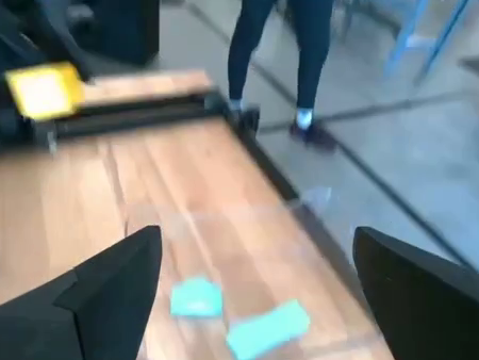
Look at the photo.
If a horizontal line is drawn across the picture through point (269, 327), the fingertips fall above it.
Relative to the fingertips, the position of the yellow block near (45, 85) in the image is higher.
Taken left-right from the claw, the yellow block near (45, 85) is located 13.2cm to the left.
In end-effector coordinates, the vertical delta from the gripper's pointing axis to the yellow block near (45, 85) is 3.9cm up.
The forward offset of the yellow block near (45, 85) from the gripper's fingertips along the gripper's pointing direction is 15.0cm.
